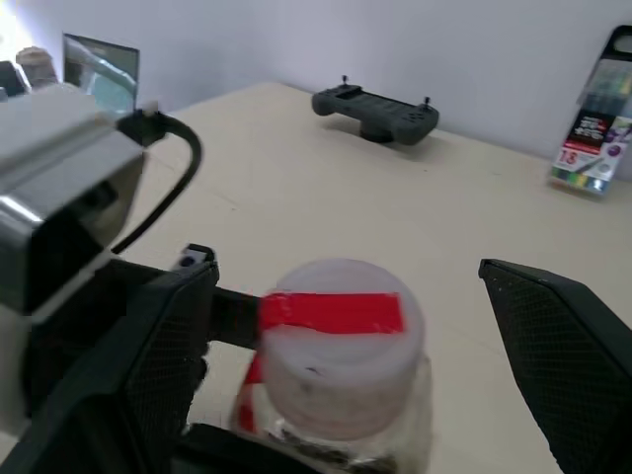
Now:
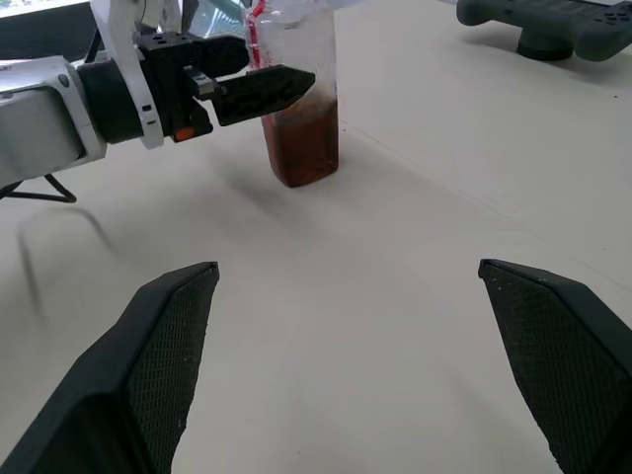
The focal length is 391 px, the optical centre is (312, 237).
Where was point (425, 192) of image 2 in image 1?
[292, 253]
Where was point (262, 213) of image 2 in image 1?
hidden
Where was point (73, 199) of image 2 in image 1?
out of view
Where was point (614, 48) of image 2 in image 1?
[418, 137]
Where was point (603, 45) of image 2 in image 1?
[410, 136]
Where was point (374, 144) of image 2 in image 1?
[252, 218]
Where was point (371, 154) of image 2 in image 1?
[250, 226]
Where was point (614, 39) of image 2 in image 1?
[416, 131]
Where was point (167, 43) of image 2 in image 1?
moved
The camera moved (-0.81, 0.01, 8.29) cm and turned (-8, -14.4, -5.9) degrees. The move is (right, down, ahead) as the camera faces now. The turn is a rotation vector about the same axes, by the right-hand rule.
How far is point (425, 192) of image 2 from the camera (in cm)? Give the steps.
In image 1: (292, 253)
Lens distortion: small
Without the rotation = (292, 253) rotated by (8, 14.4, 5.9) degrees = (393, 201)
Shift in x = 393 - 425 = -32 px
Pixels from centre = 393 - 312 = 81 px
Depth = (focal length · move right - pixels from centre · move ahead) / shift = (391 · (-0.81) - 81 · 8.29) / (-32) = (-316.71 - 671.49) / (-32) = -988.2 / (-32) = 30.9 cm
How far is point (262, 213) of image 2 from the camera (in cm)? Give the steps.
In image 1: hidden, so can't triangulate
Estimated depth ≈ 31.1 cm
